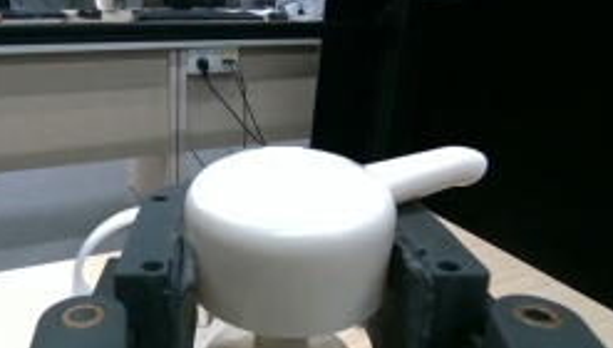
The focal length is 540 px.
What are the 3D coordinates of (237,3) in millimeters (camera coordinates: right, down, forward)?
(-270, -649, 2057)

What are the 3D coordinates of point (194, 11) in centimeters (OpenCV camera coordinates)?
(-39.9, -57.7, 189.1)

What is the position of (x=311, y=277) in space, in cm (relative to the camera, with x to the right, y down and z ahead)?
(0.0, 1.4, 7.6)

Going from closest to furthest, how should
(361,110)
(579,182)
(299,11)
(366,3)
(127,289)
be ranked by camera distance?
(127,289), (579,182), (366,3), (361,110), (299,11)

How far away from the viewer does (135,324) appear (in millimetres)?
73

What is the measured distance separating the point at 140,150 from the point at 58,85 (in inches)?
13.24

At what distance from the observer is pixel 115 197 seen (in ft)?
7.033

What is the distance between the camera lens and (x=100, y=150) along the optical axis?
164.8 centimetres

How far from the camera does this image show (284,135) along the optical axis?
6.471 ft

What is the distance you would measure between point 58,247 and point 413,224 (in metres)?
1.875

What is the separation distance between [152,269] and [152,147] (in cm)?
174.4

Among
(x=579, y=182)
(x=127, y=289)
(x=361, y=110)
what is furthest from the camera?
(x=361, y=110)

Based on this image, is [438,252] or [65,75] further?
[65,75]

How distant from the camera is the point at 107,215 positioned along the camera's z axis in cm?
199.8

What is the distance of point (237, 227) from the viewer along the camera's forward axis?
3.01 inches

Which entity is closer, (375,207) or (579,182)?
(375,207)

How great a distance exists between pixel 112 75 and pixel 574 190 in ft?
4.119

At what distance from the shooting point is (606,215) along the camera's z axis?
1198 millimetres

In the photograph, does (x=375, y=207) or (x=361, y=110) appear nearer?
(x=375, y=207)

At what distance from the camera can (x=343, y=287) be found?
0.079 m

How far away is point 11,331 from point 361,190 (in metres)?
0.424

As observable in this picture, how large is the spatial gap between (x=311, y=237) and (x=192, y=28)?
117.0 cm

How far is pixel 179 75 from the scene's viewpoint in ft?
5.475
